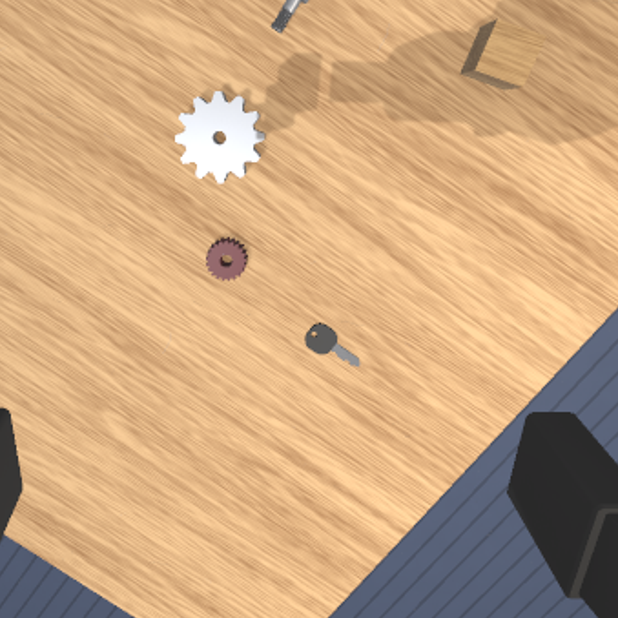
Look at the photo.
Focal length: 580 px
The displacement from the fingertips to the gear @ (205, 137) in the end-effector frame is 22 millimetres left, 13 millimetres up and 250 millimetres forward.
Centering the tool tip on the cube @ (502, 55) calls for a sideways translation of 138 millimetres right.
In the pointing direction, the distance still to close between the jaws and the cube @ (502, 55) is 237 millimetres.
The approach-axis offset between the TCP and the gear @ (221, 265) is 242 millimetres.
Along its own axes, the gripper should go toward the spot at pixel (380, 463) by 97 millimetres right and 208 millimetres down.
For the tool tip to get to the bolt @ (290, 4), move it 27 millimetres right, 85 millimetres up and 268 millimetres forward.
